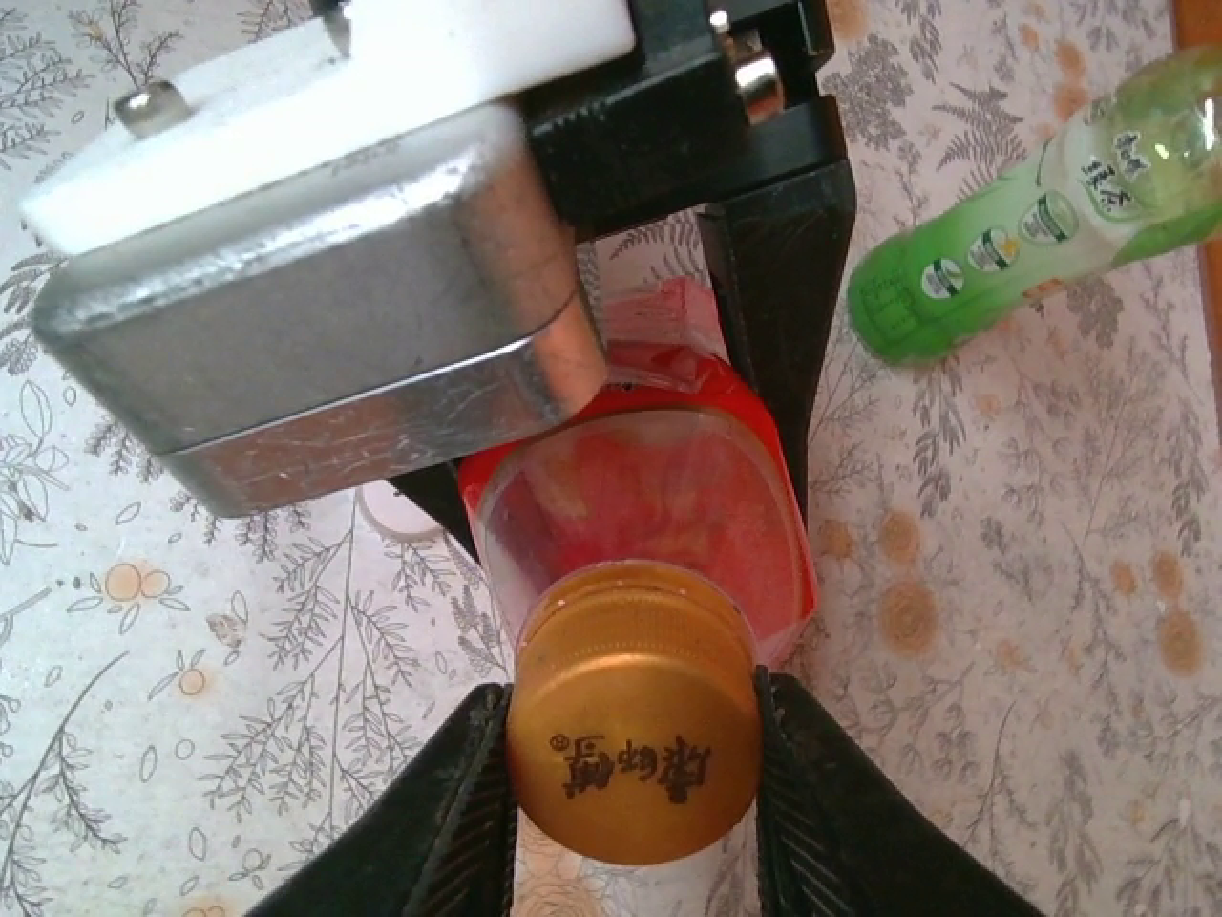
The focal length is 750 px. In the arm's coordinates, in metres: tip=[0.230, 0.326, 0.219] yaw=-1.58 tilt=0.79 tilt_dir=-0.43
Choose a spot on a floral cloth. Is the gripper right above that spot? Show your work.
Floral cloth: at (218, 686)
Spot straight below the gripper: (629, 714)
Error right in the picture ≈ -0.069 m
Error up in the picture ≈ -0.005 m (as if seen from straight overhead; perspective puts the point's pixel above the landing spot)
Picture right, in the arm's axes = (cos(yaw), sin(yaw)) = (cos(-1.58), sin(-1.58)) = (-0.009, -1.000)
Picture up, in the arm's axes = (-sin(yaw), cos(yaw)) = (1.000, -0.009)
Move = error right × picture right + error up × picture up = -0.069 × (-0.009, -1.000) + (-0.005) × (1.000, -0.009) = (-0.004, 0.069) m
Goal = tip + move = (0.230, 0.326) + (-0.004, 0.069) = (0.226, 0.395) m
Length of the move = √((-0.004)² + 0.069²) = 0.069 m
Lined up (within 0.02 m)? 0.069 ≥ 0.02, so no
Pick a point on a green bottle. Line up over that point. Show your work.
Green bottle: at (1121, 190)
Spot straight below the gripper: (629, 714)
Error right in the picture ≈ 0.212 m
Error up in the picture ≈ 0.161 m
Picture right, in the arm's axes = (cos(yaw), sin(yaw)) = (cos(-1.58), sin(-1.58)) = (-0.009, -1.000)
Picture up, in the arm's axes = (-sin(yaw), cos(yaw)) = (1.000, -0.009)
Move = error right × picture right + error up × picture up = 0.212 × (-0.009, -1.000) + 0.161 × (1.000, -0.009) = (0.159, -0.213) m
Goal = tip + move = (0.230, 0.326) + (0.159, -0.213) = (0.389, 0.113) m
Length of the move = √(0.159² + (-0.213)²) = 0.266 m
Lined up before the move (within 0.02 m)? 0.266 ≥ 0.02, so no
